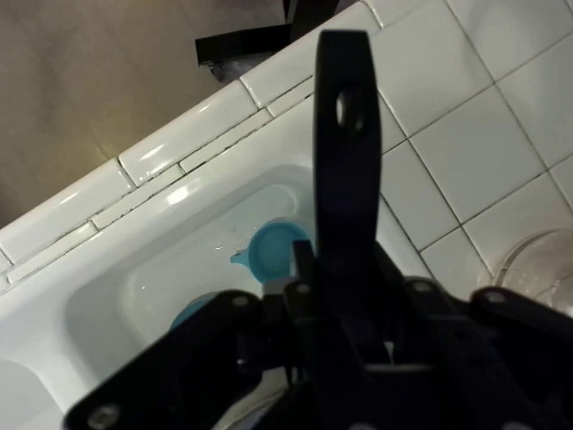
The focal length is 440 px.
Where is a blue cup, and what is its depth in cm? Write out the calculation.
Position in the image: (266, 255)
Opposite edges: (252, 274), (300, 226)
Size in the image = √((300 - 252)² + (274 - 226)²) = 68 px
Physical size ≈ 9.6 cm
Distance from the camera = focal length × physical size / size in the image = 440 × 9.6 / 68 = 62.1 cm
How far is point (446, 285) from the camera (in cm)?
48.4
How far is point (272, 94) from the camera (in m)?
0.470
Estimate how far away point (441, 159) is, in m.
0.477
